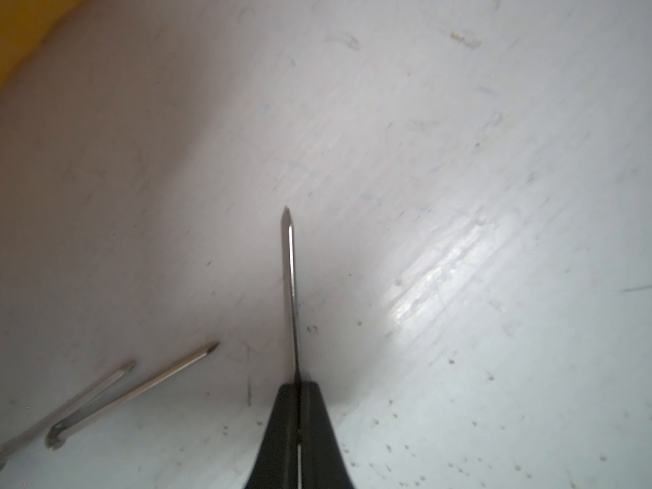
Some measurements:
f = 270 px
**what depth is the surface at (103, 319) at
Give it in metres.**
0.077

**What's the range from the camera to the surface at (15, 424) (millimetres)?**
83

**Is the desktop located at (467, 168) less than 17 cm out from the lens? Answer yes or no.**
Yes

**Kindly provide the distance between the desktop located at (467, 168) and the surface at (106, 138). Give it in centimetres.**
9.3

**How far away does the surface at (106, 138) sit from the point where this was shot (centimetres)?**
6.6

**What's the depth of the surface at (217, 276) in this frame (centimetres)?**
7.6

